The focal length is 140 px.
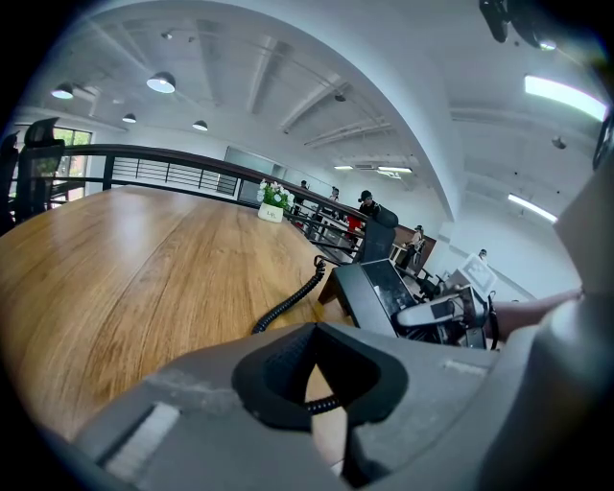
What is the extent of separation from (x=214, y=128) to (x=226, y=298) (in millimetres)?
6123

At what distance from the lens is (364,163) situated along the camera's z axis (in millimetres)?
4161

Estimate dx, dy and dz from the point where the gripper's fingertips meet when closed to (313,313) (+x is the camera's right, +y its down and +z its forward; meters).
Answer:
(-0.002, 0.057, 0.123)

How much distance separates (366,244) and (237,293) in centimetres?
116.0

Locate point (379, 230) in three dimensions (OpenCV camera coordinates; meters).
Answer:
(0.634, -0.160, 1.241)

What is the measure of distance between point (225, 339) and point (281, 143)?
592.8 cm

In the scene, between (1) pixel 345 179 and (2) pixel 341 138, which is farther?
(1) pixel 345 179

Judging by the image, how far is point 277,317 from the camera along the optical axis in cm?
19.8

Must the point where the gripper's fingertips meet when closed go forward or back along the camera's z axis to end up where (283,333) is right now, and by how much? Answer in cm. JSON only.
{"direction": "back", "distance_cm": 2.4}

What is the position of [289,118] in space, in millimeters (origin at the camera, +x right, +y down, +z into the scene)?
(-595, -3775, 3359)

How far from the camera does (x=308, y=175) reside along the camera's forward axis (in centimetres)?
528.1

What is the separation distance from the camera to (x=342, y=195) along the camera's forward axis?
16.798ft

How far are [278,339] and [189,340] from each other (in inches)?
5.00

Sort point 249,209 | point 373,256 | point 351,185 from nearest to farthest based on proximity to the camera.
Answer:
point 249,209 → point 373,256 → point 351,185

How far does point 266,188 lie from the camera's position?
626 millimetres

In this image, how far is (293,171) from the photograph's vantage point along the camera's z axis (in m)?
5.154

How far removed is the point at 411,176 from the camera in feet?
11.620

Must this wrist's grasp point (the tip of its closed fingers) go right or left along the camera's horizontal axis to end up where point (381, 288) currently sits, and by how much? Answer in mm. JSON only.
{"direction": "right", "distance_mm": 98}

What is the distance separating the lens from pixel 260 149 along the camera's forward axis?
440.7 centimetres

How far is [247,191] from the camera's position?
4.671m

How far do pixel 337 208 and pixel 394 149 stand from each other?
10.907 feet

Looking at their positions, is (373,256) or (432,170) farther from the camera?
(432,170)

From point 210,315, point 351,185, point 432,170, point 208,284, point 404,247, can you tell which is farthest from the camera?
point 351,185

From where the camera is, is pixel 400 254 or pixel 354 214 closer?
pixel 354 214

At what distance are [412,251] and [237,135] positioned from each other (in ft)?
21.028

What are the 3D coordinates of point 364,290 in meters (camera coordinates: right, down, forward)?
(0.079, 0.061, 0.198)

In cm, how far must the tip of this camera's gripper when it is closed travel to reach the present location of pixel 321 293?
15.2
